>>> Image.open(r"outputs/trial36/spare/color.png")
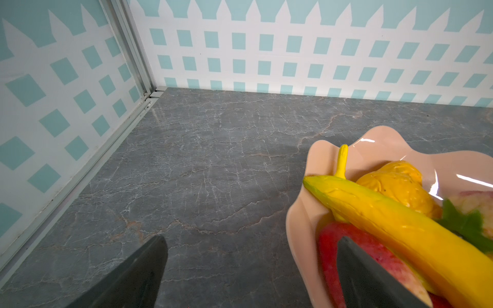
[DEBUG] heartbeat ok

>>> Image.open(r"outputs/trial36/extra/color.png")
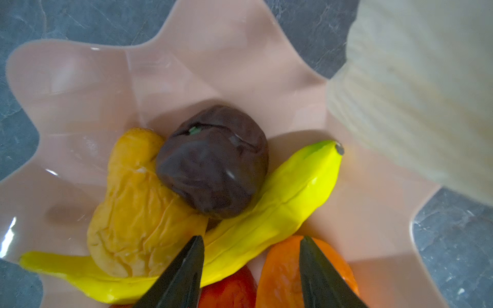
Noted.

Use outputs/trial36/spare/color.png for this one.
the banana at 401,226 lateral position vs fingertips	106 mm right
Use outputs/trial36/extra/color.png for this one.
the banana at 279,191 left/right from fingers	20 mm right
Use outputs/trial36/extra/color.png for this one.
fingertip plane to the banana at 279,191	22 mm
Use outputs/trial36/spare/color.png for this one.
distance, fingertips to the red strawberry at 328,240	84 mm
